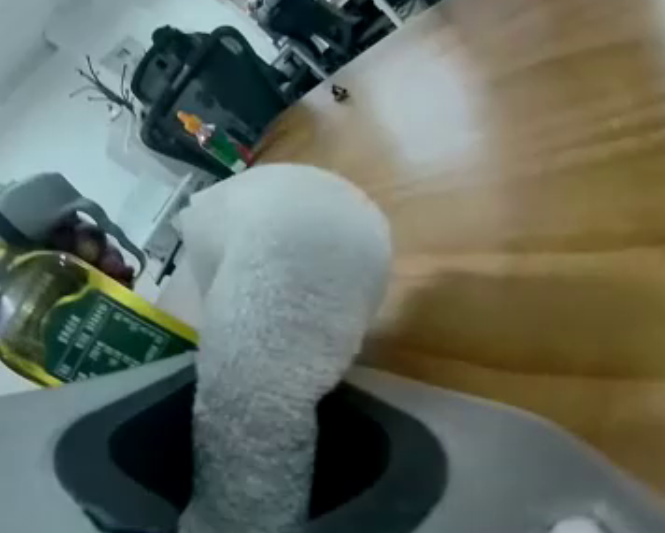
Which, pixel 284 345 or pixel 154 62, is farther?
pixel 154 62

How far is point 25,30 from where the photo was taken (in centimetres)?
99.0

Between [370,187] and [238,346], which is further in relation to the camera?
[370,187]

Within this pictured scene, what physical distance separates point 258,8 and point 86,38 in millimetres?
1876

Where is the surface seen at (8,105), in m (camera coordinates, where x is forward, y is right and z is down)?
(1.228, -2.936, -1.397)

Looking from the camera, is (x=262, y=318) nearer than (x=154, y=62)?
Yes

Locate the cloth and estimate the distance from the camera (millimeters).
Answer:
[282, 292], 86 millimeters

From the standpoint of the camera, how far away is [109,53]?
5.454 feet

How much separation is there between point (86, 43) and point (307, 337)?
135.68 inches

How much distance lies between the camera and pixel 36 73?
1.337 metres

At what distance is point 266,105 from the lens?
0.899 meters

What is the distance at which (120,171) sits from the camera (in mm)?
2015

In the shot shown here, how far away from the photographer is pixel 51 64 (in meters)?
1.409

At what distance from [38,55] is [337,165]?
3.561 metres

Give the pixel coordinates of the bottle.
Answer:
[75, 324]

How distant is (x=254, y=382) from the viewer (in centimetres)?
8.8

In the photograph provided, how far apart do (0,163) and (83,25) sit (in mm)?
1663

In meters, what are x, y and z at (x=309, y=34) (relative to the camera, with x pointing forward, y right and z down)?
(1.830, -0.091, -1.851)

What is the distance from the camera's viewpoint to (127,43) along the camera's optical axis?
1.758m
